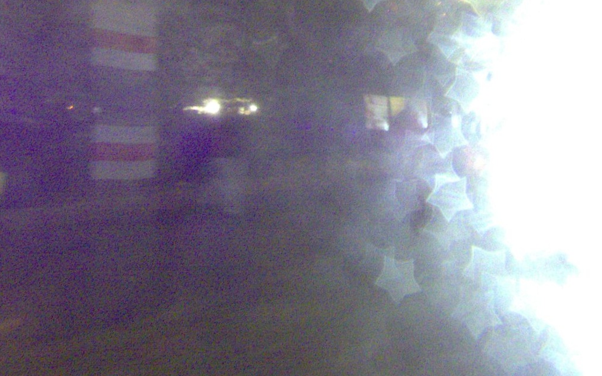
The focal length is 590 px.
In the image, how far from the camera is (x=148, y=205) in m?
8.20

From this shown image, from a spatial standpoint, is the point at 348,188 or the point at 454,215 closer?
the point at 454,215

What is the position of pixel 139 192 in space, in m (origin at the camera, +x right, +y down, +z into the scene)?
(-2.48, 0.07, 8.93)

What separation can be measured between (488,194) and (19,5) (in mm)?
9116

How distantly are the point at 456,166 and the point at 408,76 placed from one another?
273 centimetres

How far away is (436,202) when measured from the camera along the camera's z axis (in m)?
9.93

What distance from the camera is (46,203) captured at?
8326 mm

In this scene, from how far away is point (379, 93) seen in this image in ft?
48.7

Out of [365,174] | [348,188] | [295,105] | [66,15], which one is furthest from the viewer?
[365,174]

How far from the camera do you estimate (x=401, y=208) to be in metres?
9.03

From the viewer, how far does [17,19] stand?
9101 mm

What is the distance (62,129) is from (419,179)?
7.36 metres

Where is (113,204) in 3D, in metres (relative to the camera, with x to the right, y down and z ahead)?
(-2.59, 0.22, 8.02)

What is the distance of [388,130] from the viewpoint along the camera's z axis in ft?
51.6

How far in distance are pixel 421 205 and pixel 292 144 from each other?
3402 mm

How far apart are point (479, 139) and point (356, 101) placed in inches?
273

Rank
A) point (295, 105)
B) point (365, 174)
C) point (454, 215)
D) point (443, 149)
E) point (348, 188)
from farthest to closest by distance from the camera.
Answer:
point (443, 149)
point (365, 174)
point (295, 105)
point (348, 188)
point (454, 215)

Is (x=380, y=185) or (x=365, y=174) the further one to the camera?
(x=365, y=174)

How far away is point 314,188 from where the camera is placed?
10.7 metres

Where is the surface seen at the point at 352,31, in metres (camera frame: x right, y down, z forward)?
(1.27, -3.61, 13.86)

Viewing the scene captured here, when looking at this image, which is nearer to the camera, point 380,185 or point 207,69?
point 380,185

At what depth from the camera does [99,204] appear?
7.90 meters

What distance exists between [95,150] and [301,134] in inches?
171
